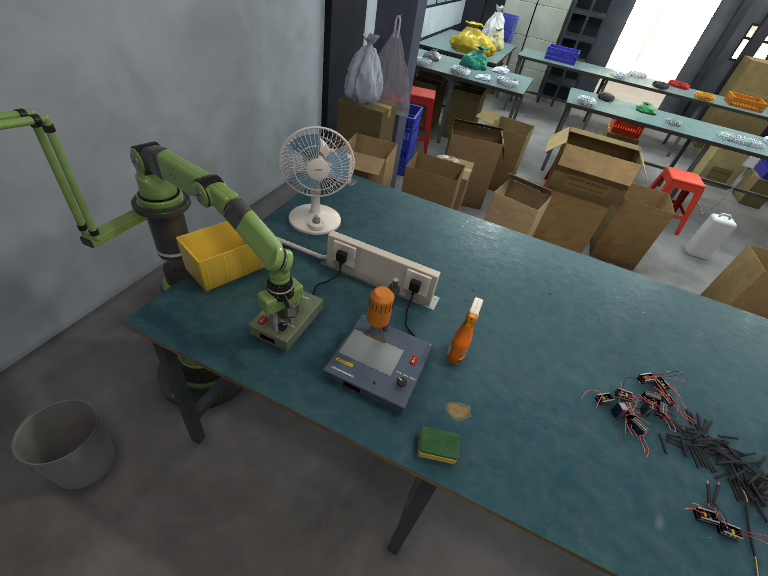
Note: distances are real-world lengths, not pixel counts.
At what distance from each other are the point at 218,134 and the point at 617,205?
2.590 meters

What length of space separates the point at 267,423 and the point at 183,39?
1909 millimetres

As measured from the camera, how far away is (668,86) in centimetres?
474.1

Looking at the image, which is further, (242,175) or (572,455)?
(242,175)

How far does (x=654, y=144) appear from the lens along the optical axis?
5.418 meters

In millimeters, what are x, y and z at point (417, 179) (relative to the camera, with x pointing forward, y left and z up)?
(2310, -197, 638)

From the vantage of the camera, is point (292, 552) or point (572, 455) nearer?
point (572, 455)

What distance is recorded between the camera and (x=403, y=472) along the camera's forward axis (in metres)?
1.671

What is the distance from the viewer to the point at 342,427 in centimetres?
97.6

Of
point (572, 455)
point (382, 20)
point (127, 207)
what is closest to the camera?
point (572, 455)

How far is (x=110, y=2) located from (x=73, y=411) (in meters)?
1.627

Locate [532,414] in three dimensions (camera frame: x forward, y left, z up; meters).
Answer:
(1.081, -0.409, -0.348)

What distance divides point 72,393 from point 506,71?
14.929 feet

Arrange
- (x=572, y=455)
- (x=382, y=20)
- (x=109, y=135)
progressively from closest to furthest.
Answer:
(x=572, y=455), (x=109, y=135), (x=382, y=20)

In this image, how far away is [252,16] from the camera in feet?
7.544

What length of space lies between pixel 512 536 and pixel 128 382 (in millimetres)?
1778

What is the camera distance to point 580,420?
1.089 meters

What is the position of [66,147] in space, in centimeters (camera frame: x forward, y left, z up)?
(164.7, 133.1, 58.9)

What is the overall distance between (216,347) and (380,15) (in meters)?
2.307

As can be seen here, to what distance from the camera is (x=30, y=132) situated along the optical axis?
4.955 feet

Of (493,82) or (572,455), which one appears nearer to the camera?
(572,455)

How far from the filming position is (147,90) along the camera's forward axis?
6.165 ft

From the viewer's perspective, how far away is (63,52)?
59.50 inches
